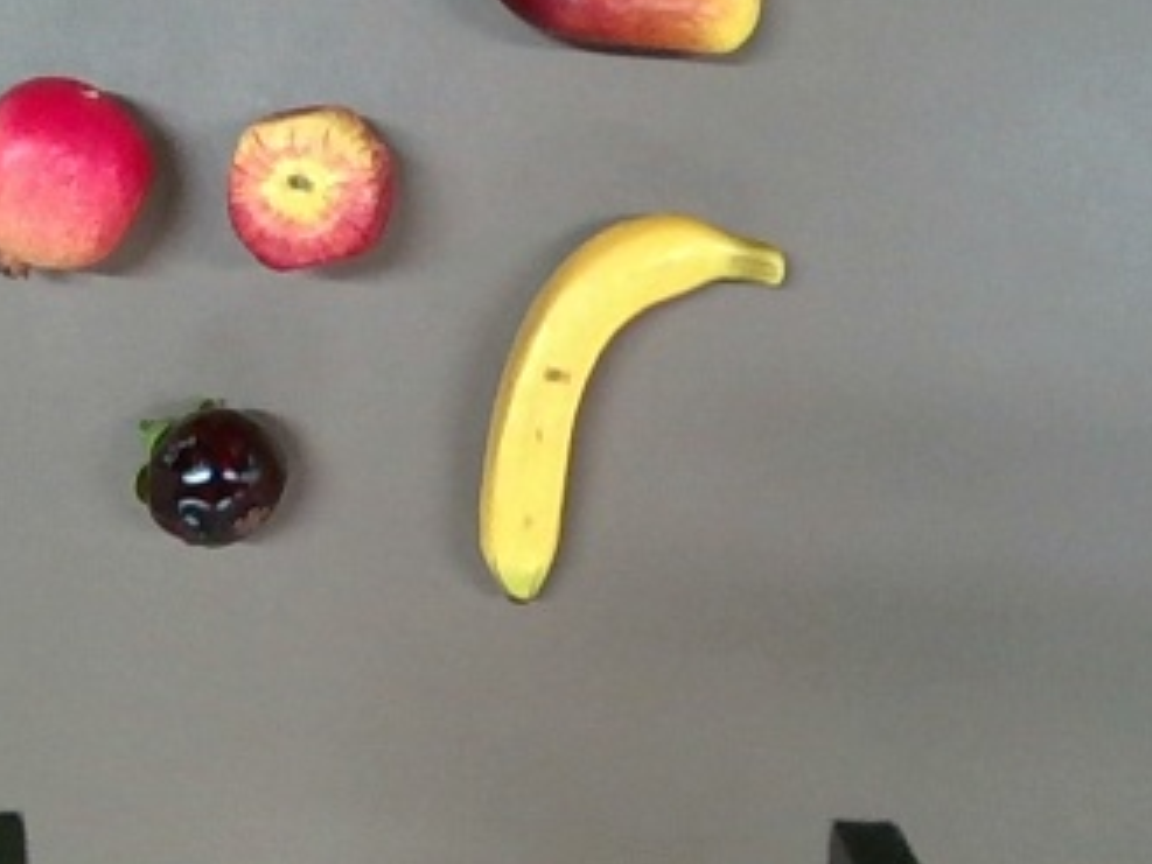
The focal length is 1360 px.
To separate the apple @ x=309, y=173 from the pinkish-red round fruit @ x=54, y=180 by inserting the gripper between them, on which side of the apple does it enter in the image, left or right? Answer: Left
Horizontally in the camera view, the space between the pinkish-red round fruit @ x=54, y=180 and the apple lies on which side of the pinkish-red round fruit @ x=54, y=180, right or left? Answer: Right
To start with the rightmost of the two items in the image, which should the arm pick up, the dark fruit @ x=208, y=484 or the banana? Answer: The banana
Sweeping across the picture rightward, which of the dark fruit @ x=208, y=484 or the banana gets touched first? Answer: The dark fruit
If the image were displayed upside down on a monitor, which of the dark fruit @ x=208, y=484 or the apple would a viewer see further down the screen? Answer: The apple
